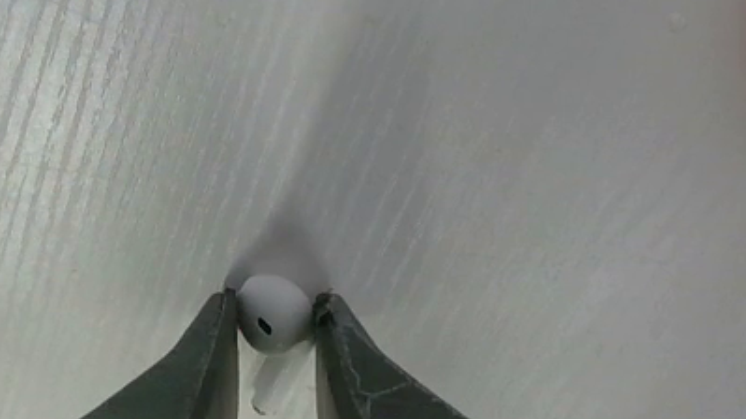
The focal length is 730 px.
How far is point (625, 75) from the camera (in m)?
0.13
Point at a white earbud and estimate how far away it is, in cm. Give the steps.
Location: (273, 305)
Edges: (274, 275), (274, 352)
Size in the image = 352 − 275 = 77 px
Physical size ≈ 1.6 cm
Depth = focal length × physical size ÷ size in the image = 730 × 1.6 ÷ 77 = 15.2 cm
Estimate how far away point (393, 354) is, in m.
0.15
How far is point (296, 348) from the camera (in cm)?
15.5
